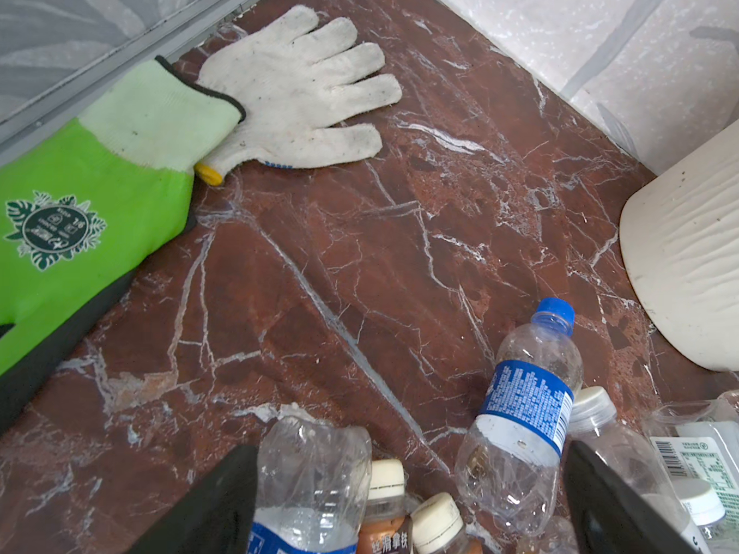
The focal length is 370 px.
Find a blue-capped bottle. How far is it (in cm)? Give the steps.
Pixel: (507, 463)
Edges: (484, 403), (568, 422)
Size in pixels = √((568 - 484)² + (422 - 403)²) = 86 px
Physical size ≈ 5.5 cm
Depth = focal length · physical size / size in pixels = 370 · 5.5 / 86 = 23.7 cm
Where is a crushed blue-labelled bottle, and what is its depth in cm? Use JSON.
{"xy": [315, 460], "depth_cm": 17.8}
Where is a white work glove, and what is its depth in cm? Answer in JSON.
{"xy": [289, 72], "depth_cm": 32.1}
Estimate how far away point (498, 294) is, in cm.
33.1
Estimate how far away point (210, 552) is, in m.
0.076
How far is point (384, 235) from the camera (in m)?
0.307
